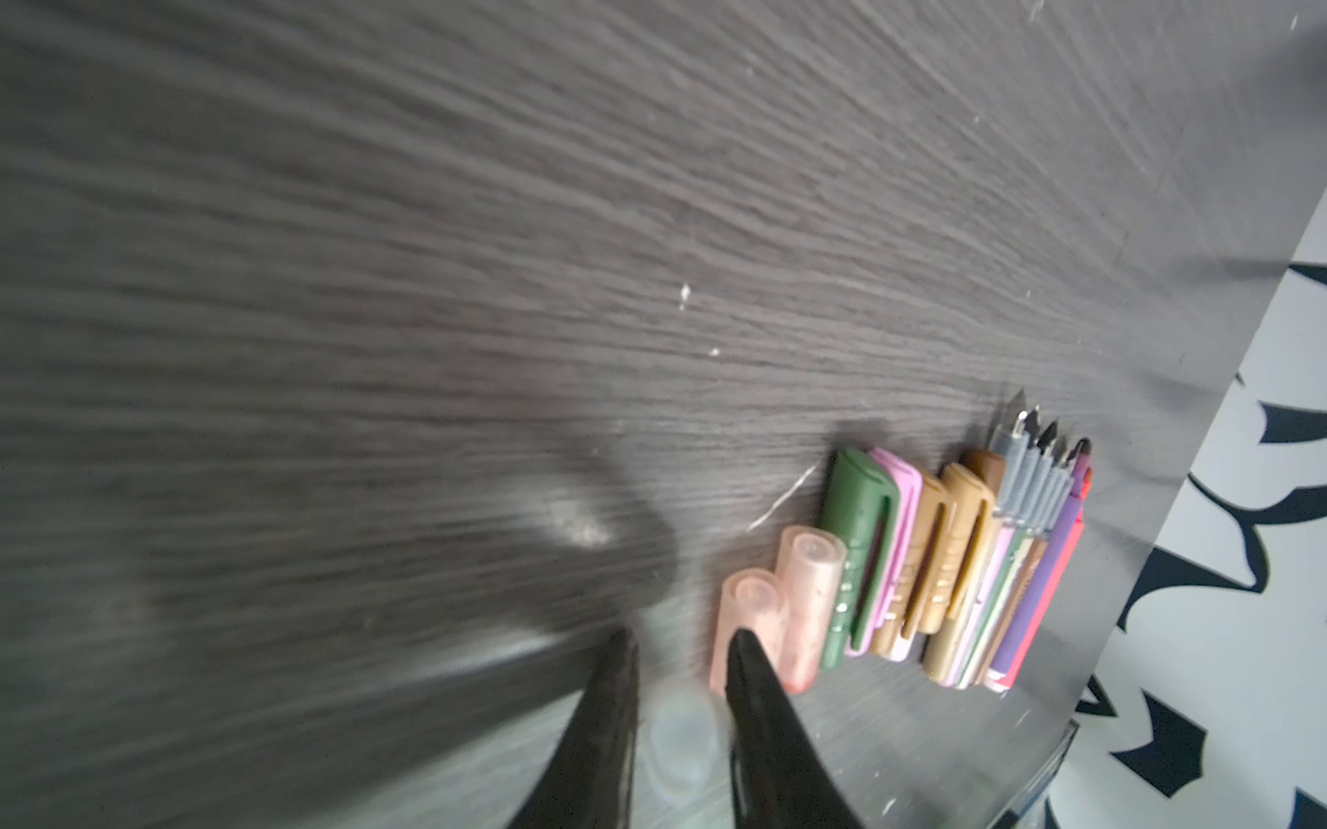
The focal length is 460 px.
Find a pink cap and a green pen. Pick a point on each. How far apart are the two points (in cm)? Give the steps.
Pink cap: pixel (813, 554), depth ≈ 10.8 cm
Green pen: pixel (859, 513), depth ≈ 11.4 cm
Gap across the image ≈ 1.5 cm
Depth gap = 11.4 − 10.8 = 0.6 cm
Straight-line distance = √(gap across the image² + depth gap²) = √(1.5² + 0.6²) = 1.6 cm
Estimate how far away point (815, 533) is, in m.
0.115
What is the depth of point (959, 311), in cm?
13.3
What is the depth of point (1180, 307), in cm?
27.6
